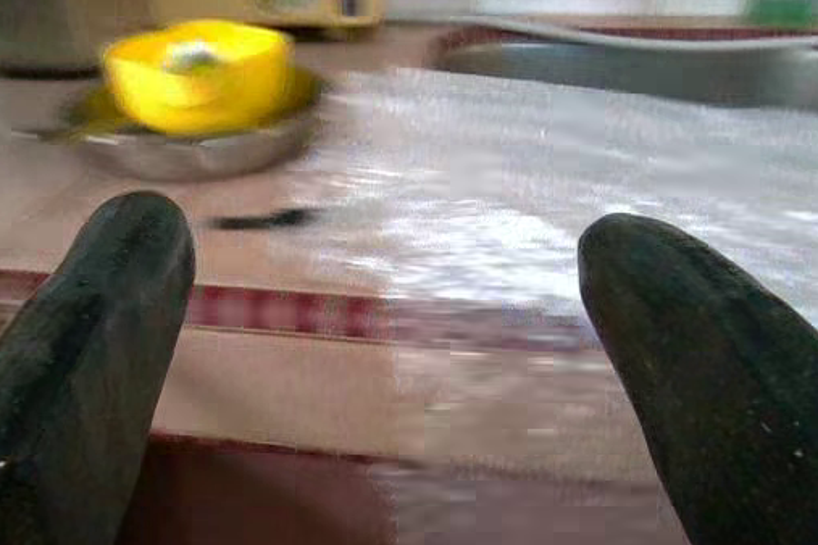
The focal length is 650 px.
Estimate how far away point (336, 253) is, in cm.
27.4
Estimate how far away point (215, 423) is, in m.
0.294
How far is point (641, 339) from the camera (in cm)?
8.6
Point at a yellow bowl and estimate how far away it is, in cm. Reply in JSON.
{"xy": [197, 78], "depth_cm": 35.0}
